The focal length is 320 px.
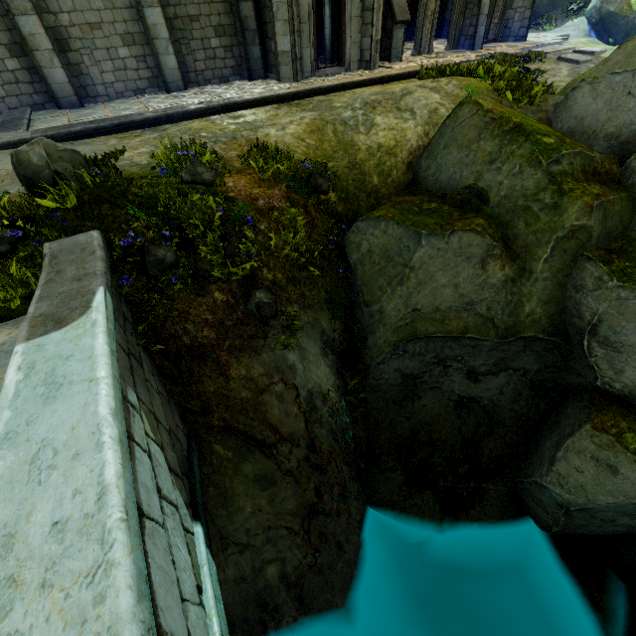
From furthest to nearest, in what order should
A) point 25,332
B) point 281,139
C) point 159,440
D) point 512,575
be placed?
point 512,575 → point 281,139 → point 159,440 → point 25,332

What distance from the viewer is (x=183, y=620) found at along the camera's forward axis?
6.98 feet

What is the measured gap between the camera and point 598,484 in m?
5.96

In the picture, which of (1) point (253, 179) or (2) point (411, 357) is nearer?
(1) point (253, 179)

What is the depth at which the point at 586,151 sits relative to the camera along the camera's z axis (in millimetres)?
6414

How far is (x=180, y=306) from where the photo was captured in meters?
5.80

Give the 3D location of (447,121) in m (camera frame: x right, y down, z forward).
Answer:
(3.18, -4.81, 7.80)

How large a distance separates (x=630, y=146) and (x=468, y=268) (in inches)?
168

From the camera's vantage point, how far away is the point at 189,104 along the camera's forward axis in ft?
31.4

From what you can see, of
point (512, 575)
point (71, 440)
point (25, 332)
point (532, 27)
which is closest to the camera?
point (71, 440)

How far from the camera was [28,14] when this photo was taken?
902cm

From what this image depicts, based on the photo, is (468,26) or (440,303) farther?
(468,26)

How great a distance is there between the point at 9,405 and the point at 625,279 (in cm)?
815

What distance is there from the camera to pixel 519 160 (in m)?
6.39

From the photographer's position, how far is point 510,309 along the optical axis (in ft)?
22.3

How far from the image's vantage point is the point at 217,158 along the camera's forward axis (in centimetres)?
697

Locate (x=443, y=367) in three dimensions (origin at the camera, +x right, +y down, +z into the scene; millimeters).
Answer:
(3218, 1259, 8141)

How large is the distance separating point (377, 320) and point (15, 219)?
6.82m

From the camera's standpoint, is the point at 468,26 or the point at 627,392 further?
the point at 468,26

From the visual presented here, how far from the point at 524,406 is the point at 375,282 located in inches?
189

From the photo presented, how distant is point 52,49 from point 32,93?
1.63 metres

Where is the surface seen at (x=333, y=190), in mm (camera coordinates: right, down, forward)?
(395, -3272, 8148)

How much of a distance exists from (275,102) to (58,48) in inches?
274
